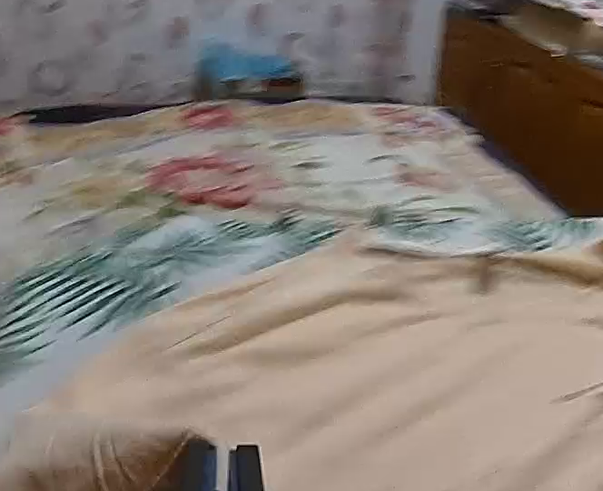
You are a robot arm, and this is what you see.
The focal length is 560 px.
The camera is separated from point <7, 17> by 5.3ft.
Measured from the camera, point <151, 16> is 6.0ft away.
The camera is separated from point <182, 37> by 6.3ft.
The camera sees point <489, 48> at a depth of 6.7ft.
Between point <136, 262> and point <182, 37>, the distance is 5.8ft.
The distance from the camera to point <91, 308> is 1.0ft.
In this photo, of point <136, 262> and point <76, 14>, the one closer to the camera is point <136, 262>.
